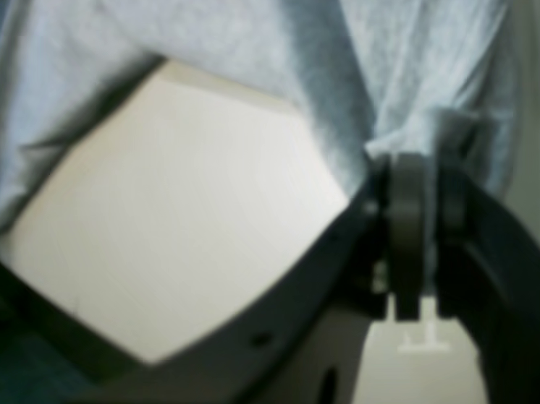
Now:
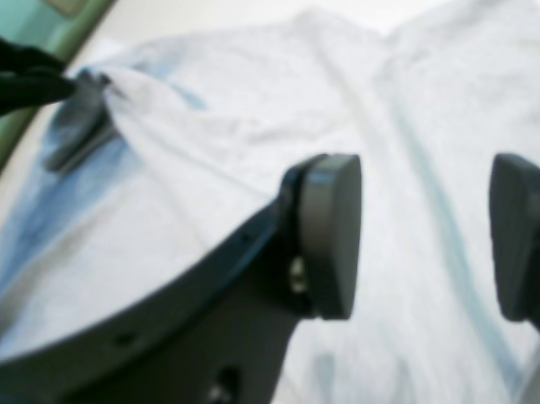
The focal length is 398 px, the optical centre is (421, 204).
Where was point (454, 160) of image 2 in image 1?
out of view
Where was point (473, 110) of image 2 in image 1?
out of view
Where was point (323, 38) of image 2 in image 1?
out of view
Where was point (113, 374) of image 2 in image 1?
on the gripper
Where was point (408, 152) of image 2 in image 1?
out of view
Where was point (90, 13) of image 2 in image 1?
out of view
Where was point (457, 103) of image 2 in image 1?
out of view
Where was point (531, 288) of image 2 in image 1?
on the gripper
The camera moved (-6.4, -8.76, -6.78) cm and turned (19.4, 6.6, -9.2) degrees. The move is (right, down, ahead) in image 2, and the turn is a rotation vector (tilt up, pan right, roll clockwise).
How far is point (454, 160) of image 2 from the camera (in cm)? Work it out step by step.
In image 1: out of view, so can't triangulate
Estimated depth ≈ 28.9 cm
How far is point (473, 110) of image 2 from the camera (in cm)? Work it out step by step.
In image 1: out of view, so can't triangulate
Estimated depth ≈ 29.4 cm
